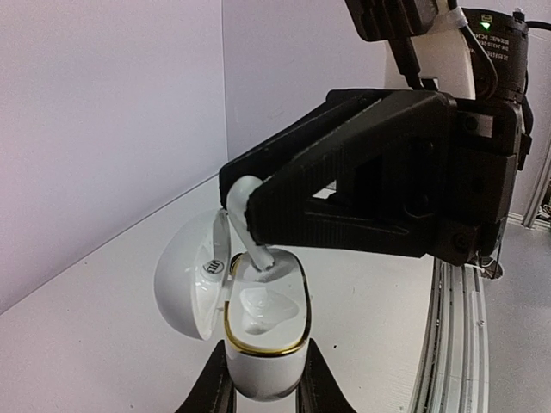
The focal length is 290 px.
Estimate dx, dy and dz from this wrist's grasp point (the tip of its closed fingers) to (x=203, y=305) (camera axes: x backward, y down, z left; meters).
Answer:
(0.015, -0.023, 0.018)

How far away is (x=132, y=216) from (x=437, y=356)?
0.765 meters

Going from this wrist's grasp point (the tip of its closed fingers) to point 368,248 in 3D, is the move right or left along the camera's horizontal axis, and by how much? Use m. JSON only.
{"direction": "right", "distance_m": 0.036}

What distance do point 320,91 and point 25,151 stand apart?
776mm

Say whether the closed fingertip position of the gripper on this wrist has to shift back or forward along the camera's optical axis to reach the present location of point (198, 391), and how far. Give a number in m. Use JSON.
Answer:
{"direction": "back", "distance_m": 0.033}

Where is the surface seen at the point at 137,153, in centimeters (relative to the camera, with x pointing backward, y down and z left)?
(-70.4, -12.5, 33.9)

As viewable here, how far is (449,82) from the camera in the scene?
0.109 m

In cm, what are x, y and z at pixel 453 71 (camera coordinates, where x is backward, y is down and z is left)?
(-10.6, -5.9, -8.5)

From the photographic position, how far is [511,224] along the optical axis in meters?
0.658

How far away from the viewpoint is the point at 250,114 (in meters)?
0.958

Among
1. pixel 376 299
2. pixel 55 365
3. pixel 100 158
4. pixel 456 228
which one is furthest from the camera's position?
pixel 100 158

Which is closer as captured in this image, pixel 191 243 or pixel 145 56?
pixel 191 243

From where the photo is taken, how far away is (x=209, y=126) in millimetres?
941

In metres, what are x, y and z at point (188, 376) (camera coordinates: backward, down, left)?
(-0.360, 0.253, 0.114)

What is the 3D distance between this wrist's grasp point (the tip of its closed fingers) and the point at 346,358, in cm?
36.5

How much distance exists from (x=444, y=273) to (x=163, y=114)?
800 millimetres

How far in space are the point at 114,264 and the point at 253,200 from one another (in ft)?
2.015

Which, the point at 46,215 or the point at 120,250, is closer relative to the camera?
the point at 46,215

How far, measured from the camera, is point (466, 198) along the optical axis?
100 mm

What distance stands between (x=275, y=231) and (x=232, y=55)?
37.25 inches

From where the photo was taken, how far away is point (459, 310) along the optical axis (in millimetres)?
433

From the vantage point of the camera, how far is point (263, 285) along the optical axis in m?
0.079

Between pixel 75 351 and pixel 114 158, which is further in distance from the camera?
pixel 114 158

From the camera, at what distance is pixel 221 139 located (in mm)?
1023

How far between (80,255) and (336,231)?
70.9 cm

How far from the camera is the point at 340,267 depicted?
1.886 ft

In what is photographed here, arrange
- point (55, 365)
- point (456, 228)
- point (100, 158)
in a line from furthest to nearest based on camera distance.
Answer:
point (100, 158)
point (55, 365)
point (456, 228)
